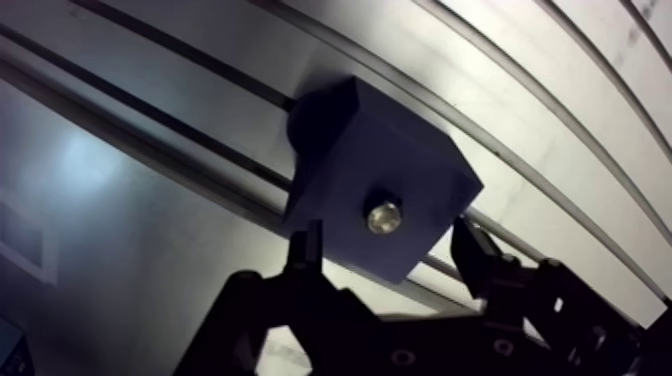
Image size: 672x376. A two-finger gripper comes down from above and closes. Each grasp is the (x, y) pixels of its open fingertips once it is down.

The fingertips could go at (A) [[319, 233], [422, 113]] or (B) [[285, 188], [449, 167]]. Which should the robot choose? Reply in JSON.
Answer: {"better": "A", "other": "finger_hits_object"}

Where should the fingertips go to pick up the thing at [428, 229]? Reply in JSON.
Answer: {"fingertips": [[317, 235], [413, 107]]}

